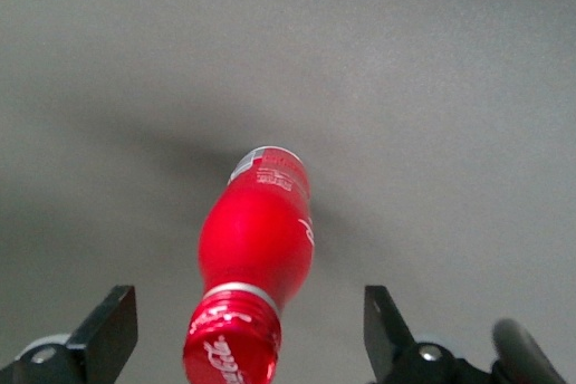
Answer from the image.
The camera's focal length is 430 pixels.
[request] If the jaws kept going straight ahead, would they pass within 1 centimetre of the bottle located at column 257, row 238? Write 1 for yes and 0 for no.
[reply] 0
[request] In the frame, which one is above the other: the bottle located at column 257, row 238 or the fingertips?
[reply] the bottle located at column 257, row 238
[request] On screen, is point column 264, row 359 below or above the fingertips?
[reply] below
